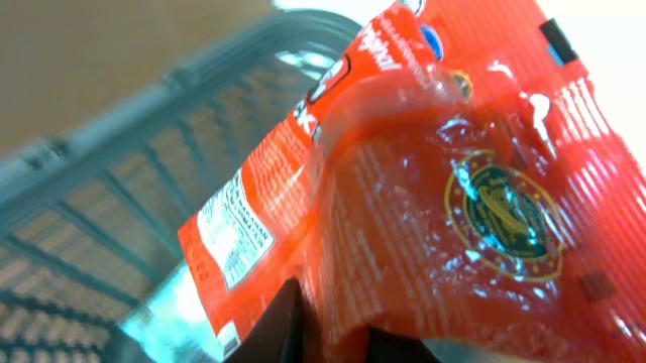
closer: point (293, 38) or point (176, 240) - point (293, 38)
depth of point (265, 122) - 39.9 centimeters
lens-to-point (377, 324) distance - 6.6 centimeters
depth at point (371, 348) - 6.0 centimeters
